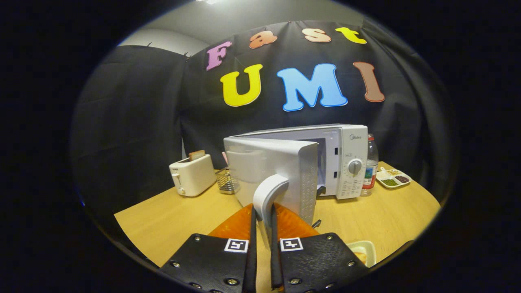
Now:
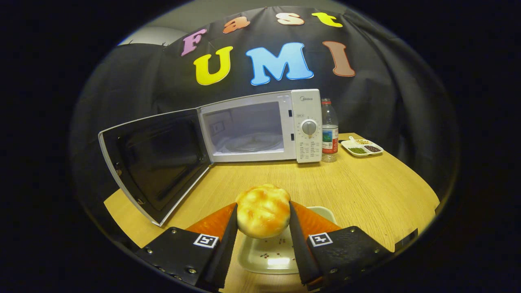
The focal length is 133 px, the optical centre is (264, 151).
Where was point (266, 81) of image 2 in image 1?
[299, 107]
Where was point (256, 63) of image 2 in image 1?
[288, 86]
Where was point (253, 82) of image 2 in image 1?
[285, 107]
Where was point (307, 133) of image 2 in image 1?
[352, 172]
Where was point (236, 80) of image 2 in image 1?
[267, 104]
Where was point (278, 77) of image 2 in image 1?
[312, 103]
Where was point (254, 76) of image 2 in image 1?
[286, 101]
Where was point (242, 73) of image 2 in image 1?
[274, 96]
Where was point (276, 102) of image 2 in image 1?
[323, 138]
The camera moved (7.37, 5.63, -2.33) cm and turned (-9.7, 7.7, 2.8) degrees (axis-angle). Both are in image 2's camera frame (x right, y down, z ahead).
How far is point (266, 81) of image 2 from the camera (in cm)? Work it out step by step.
In image 1: (299, 107)
Lens distortion: too large to triangulate
Depth by eye ≈ 62.3 cm
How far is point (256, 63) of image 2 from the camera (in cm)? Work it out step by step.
In image 1: (288, 86)
Lens distortion: too large to triangulate
Depth by eye ≈ 58.5 cm
